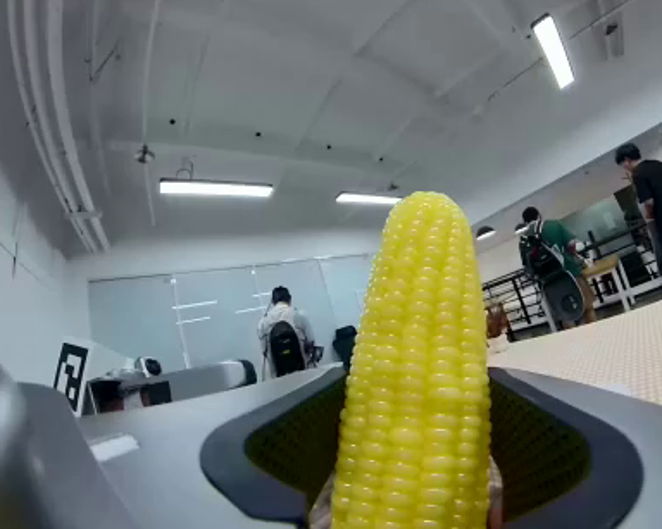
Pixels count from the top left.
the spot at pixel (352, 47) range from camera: 2.1 m.
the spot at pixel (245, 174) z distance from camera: 3.6 m.
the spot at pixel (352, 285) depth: 4.3 m.
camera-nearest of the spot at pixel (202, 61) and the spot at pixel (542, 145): The spot at pixel (202, 61).
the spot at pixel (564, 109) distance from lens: 2.3 m.
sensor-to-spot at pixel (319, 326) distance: 3.8 m.
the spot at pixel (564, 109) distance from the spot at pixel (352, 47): 3.1 m.
